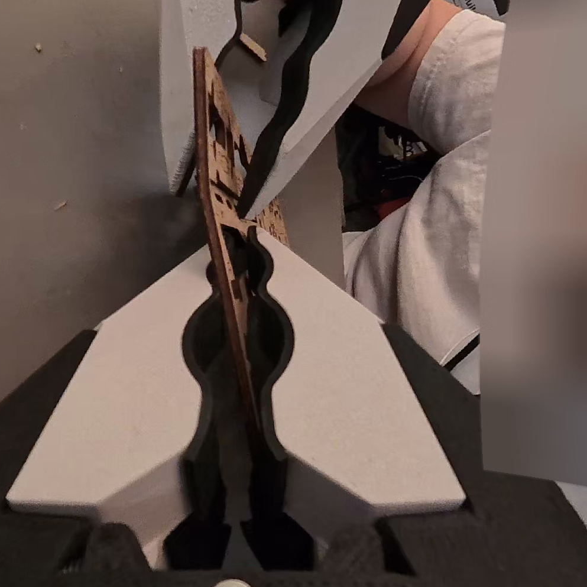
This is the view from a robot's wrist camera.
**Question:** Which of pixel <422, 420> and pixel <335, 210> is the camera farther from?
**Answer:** pixel <335, 210>

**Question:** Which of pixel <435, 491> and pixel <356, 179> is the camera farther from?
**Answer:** pixel <356, 179>

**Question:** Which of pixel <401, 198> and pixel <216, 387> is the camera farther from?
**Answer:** pixel <401, 198>

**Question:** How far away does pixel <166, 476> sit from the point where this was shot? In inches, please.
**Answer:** 2.7 in

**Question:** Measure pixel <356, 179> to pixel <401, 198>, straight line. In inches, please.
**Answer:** 8.7 in

